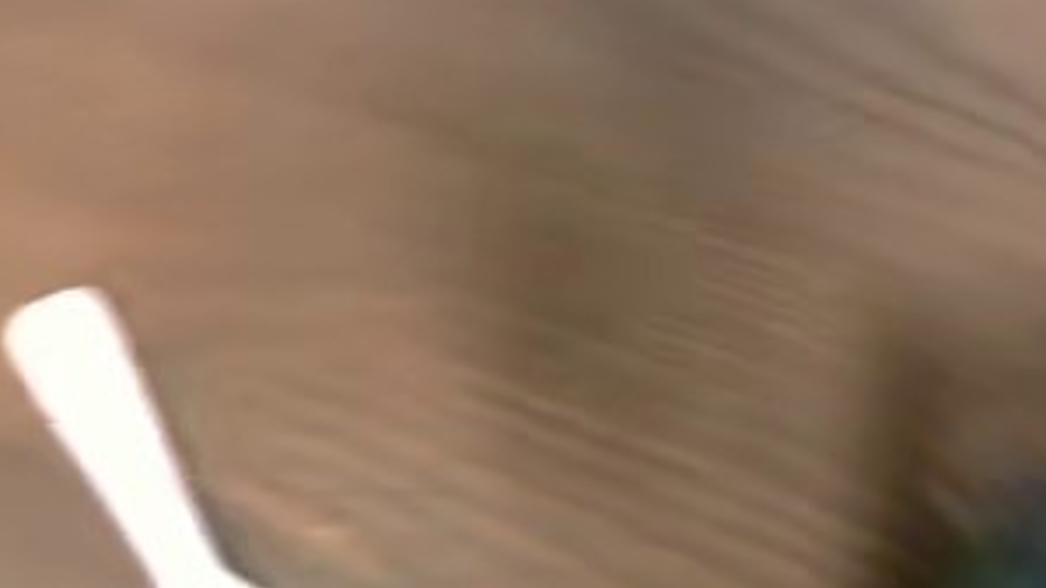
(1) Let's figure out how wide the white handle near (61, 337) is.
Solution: about 2.9 centimeters
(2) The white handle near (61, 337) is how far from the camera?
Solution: about 37.0 centimeters
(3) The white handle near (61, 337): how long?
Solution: about 10.6 centimeters
